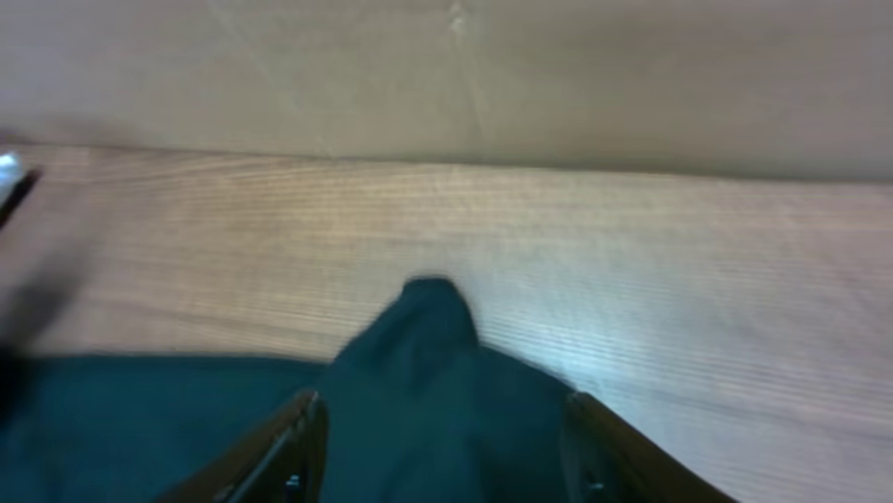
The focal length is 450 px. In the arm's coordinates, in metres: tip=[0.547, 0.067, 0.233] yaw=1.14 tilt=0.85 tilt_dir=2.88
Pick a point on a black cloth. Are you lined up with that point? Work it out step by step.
Black cloth: at (444, 411)
Where the gripper would land, going straight down: (504, 435)
Error right in the picture ≈ -0.039 m
Error up in the picture ≈ 0.015 m
Picture right, in the arm's axes = (cos(yaw), sin(yaw)) = (cos(1.14), sin(1.14)) = (0.418, 0.909)
Picture up, in the arm's axes = (-sin(yaw), cos(yaw)) = (-0.909, 0.418)
Move = error right × picture right + error up × picture up = -0.039 × (0.418, 0.909) + 0.015 × (-0.909, 0.418) = (-0.030, -0.029) m
Target = tip + move = (0.547, 0.067) + (-0.030, -0.029) = (0.517, 0.038) m
Distance to move = √((-0.030)² + (-0.029)²) = 0.042 m
Lined up (within 0.02 m)? 0.042 ≥ 0.02, so no
